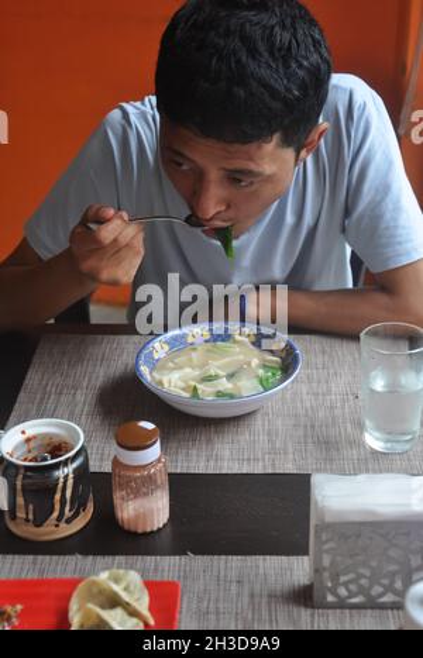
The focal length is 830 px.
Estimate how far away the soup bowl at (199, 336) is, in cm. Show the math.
Opposite edges: (136, 356), (292, 382)
Real span across the view ≈ 27.0 cm
Apparent span = √((292 − 136)² + (382 − 356)²) = 158 px
Distance from the camera = focal length × real span ÷ apparent span = 830 × 27.0 ÷ 158 = 141.8 cm
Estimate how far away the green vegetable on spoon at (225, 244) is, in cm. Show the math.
Opposite edges: (222, 227), (228, 258)
Real span across the view ≈ 6.2 cm
Apparent span = √((228 − 222)² + (258 − 227)²) = 32 px
Distance from the camera = focal length × real span ÷ apparent span = 830 × 6.2 ÷ 32 = 160.8 cm
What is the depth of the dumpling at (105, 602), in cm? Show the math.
Opposite edges: (70, 599), (149, 598)
Real span across the view ≈ 9.2 cm
Apparent span = √((149 − 70)² + (599 − 598)²) = 79 px
Distance from the camera = focal length × real span ÷ apparent span = 830 × 9.2 ÷ 79 = 96.7 cm
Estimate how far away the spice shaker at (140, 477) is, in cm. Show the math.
Opposite edges: (137, 421), (142, 533)
Real span across the view ≈ 14.7 cm
Apparent span = √((142 − 137)² + (533 − 421)²) = 112 px
Distance from the camera = focal length × real span ÷ apparent span = 830 × 14.7 ÷ 112 = 108.9 cm
